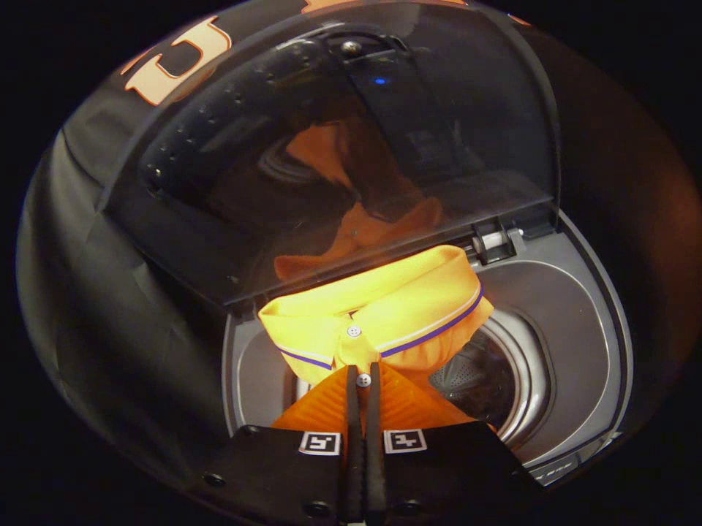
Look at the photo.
The picture puts the spot at pixel (447, 242) at a depth of 18.9 cm.
Straight-line distance, the spot at pixel (523, 359) to the spot at pixel (479, 222): 15.3 cm.
Straight-line distance, the spot at pixel (485, 217) to the spot at pixel (484, 254): 3.7 cm.
